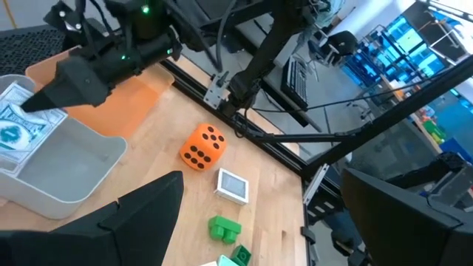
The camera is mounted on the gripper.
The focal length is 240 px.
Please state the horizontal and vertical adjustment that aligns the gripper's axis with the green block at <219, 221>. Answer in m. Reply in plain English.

To line the gripper up with the green block at <219, 221> in its own frame, it should move 0.051 metres left and 0.276 metres down.

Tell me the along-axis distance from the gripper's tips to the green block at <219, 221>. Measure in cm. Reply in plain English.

Along the tool axis, the green block at <219, 221> sits beyond the tool tip by 30.2 centimetres.

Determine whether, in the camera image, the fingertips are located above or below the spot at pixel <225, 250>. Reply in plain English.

The fingertips appear above the spot at pixel <225, 250> in the camera image.

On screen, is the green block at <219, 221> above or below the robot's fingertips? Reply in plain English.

The green block at <219, 221> appears below the robot's fingertips in the image.

